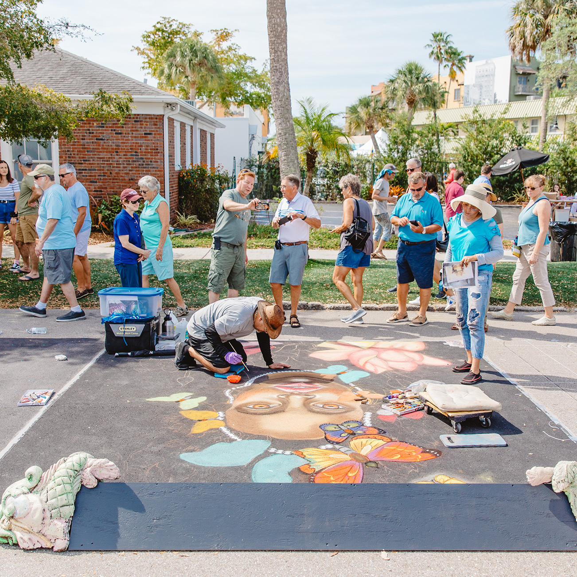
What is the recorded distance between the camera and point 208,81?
34281mm

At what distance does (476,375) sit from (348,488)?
2.63 m

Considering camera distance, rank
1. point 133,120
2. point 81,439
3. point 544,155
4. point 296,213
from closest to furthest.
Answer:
point 81,439 < point 296,213 < point 133,120 < point 544,155

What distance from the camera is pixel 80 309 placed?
24.5 ft

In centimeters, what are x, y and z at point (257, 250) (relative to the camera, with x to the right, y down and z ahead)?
(-72, -89, 1288)

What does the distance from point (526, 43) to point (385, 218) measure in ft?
88.4

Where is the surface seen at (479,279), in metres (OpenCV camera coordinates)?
(1.81, -0.08, 5.20)

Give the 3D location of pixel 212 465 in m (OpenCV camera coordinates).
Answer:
(-0.52, 1.20, 3.71)

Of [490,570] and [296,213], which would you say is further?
[296,213]

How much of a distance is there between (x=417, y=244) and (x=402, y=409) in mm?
2825

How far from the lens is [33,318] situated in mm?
7434

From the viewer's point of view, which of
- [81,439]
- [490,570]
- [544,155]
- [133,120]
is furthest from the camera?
[544,155]

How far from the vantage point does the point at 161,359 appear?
5.99 metres

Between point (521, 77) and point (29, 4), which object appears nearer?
point (29, 4)

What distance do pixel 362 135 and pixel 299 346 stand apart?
52.8 meters

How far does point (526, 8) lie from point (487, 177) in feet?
93.4

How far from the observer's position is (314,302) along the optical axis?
8.38 m

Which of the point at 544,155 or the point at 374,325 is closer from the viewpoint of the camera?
the point at 374,325

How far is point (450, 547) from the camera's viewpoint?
2955 mm

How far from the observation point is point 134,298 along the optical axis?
606 cm

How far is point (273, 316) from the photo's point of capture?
4855 millimetres

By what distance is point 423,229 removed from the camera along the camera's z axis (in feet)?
22.0

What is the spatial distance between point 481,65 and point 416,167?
53307 mm
